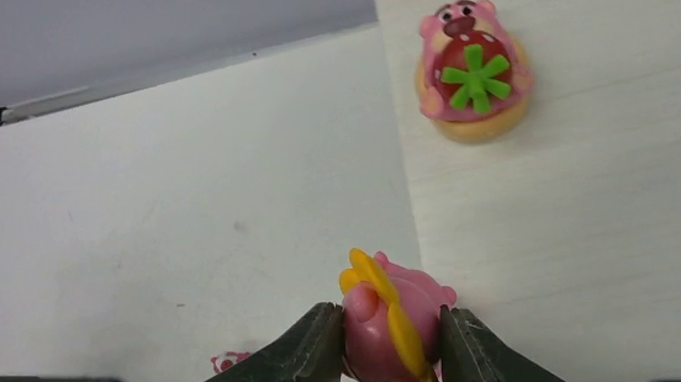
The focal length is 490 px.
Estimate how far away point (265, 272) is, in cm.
62.1
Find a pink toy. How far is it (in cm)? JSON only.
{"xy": [374, 364], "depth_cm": 12.5}
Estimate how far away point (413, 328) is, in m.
0.125
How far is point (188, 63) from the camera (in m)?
0.744
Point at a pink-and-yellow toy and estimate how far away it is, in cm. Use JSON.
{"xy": [475, 80], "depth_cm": 18.1}
